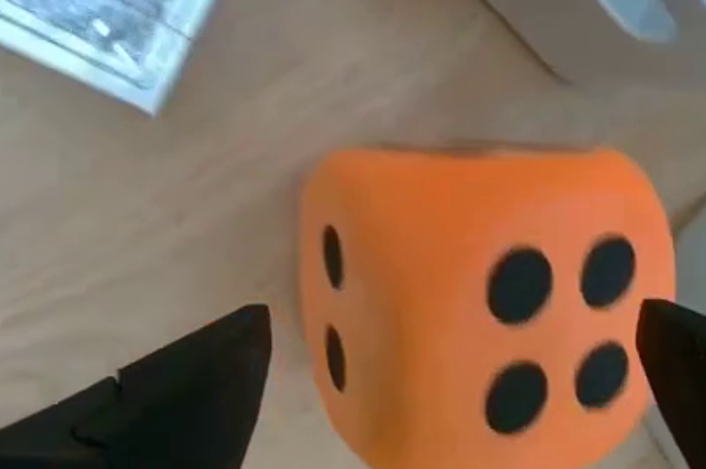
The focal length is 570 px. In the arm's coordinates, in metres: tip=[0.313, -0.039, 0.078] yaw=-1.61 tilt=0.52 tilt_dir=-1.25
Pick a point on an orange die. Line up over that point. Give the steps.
Orange die: pixel (482, 310)
Spot straight below the gripper: (445, 317)
Gap right in the picture ≈ 0.008 m
Gap up in the picture ≈ 0.000 m
Picture right, in the arm's axes = (cos(yaw), sin(yaw)) = (cos(-1.61), sin(-1.61)) = (-0.039, -0.999)
Picture up, in the arm's axes = (-sin(yaw), cos(yaw)) = (0.999, -0.039)
Move = gap right · picture right + gap up · picture up = 0.008 · (-0.039, -0.999) + 0.000 · (0.999, -0.039) = (0.000, -0.008) m
New position = tip + move = (0.313, -0.039) + (0.000, -0.008) = (0.313, -0.047) m
Distance to move = √(0.000² + (-0.008)²) = 0.008 m
Lined up already (within 0.02 m)? 0.008 < 0.02, so yes
